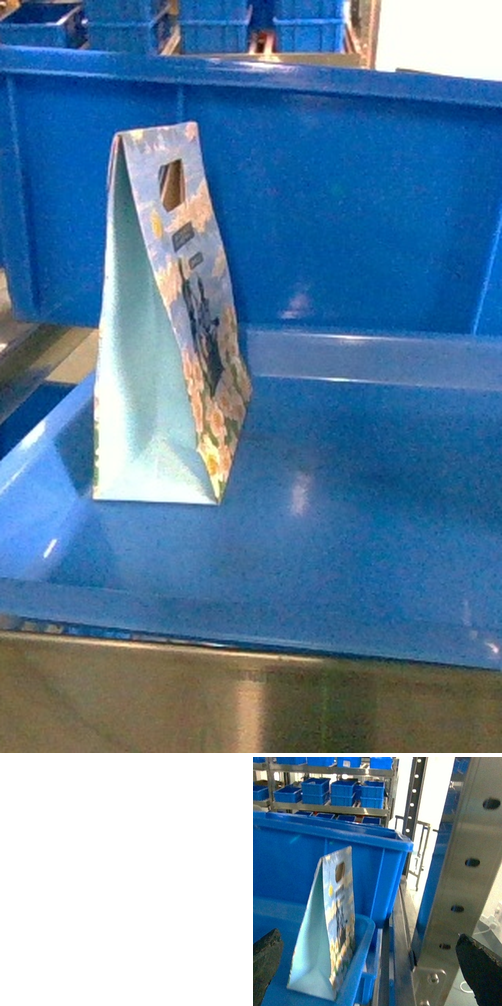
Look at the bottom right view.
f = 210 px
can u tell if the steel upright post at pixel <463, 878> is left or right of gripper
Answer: right
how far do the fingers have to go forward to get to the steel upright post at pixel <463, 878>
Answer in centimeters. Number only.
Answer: 10.4
